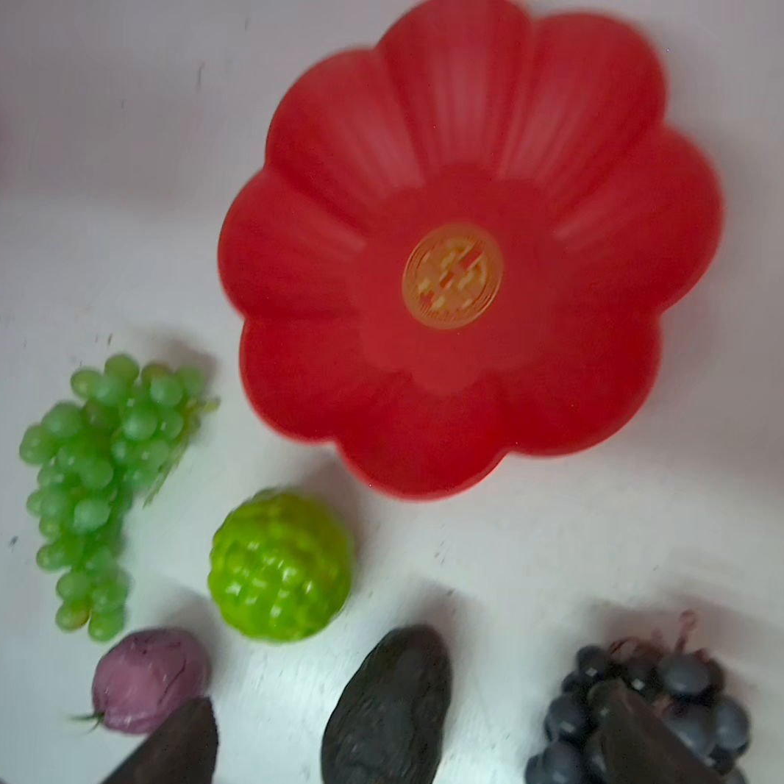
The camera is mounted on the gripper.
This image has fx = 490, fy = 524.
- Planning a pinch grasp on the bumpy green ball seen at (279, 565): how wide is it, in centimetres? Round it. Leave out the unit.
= 7
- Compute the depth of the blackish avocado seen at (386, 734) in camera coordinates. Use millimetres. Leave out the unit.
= 225
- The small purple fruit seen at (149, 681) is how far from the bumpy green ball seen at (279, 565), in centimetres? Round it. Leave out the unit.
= 11
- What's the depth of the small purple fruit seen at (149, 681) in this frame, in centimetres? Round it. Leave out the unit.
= 27
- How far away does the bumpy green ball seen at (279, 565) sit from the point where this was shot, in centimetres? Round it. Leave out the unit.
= 24
